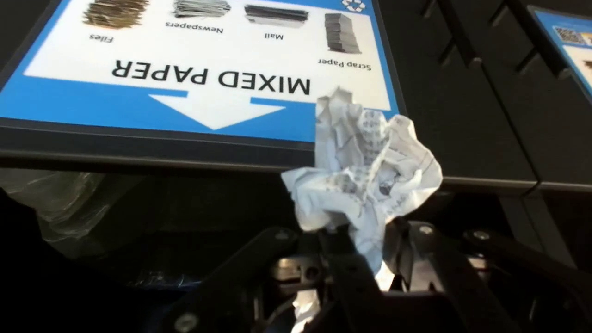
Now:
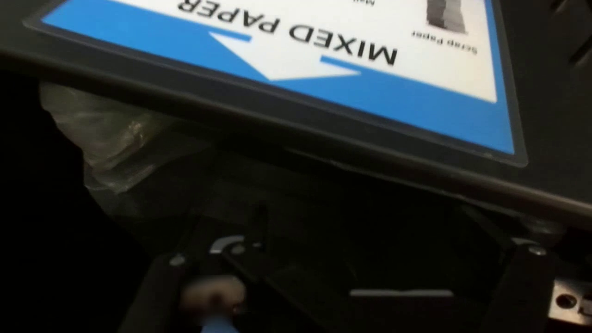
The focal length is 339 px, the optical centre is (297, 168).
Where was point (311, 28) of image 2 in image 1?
[236, 73]
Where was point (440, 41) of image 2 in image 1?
[341, 65]
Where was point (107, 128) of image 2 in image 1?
[59, 185]
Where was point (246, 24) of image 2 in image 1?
[179, 79]
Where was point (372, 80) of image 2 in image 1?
[295, 111]
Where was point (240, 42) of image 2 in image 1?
[178, 98]
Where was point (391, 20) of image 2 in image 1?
[300, 50]
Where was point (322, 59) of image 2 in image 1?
[251, 100]
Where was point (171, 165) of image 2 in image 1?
[122, 198]
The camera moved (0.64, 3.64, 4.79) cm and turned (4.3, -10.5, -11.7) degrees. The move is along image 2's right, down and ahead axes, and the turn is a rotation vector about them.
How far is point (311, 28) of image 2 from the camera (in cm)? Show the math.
Match in image 1: (236, 73)
Lens distortion: small
Corrected for the turn = (236, 73) rotated by (-4.3, 10.5, 11.7) degrees = (316, 97)
Shift in y = 97 - 28 = 69 px
Pixels from centre = 97 - 168 = -71 px
Depth = (focal length * move down - pixels from centre * move ahead) / shift = (339 * 3.64 - (-71) * 4.79) / 69 = (1233.96 - (-340.09)) / 69 = 1574.05 / 69 = 22.8 cm
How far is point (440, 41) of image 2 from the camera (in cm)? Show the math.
Match in image 1: (341, 65)
Lens distortion: small
Corrected for the turn = (341, 65) rotated by (-4.3, 10.5, 11.7) degrees = (423, 106)
Shift in y = 106 - 41 = 65 px
Pixels from centre = 106 - 168 = -62 px
Depth = (focal length * move down - pixels from centre * move ahead) / shift = (339 * 3.64 - (-62) * 4.79) / 65 = (1233.96 - (-296.98)) / 65 = 1530.94 / 65 = 23.6 cm
